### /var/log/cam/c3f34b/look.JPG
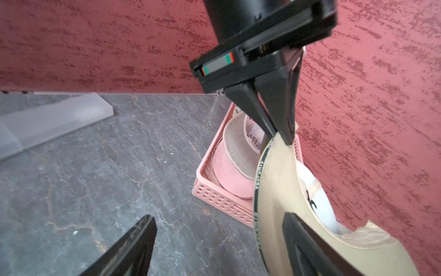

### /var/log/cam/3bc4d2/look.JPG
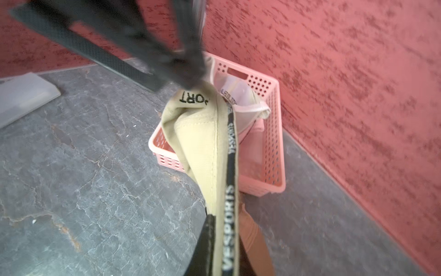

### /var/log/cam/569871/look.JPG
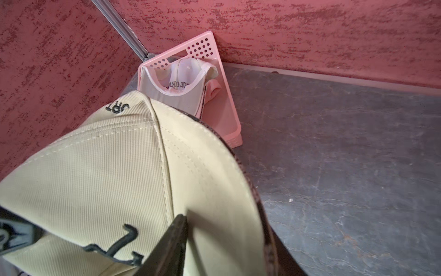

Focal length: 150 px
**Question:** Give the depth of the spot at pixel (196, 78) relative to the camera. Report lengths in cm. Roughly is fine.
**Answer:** 45

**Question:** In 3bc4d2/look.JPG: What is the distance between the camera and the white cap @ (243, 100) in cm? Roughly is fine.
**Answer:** 44

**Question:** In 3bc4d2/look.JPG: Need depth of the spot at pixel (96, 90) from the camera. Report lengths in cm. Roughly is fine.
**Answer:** 40

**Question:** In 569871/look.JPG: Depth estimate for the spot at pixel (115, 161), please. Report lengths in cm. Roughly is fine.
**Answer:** 10

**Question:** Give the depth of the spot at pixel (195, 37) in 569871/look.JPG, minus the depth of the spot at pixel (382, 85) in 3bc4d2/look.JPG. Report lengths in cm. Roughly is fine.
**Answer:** 15

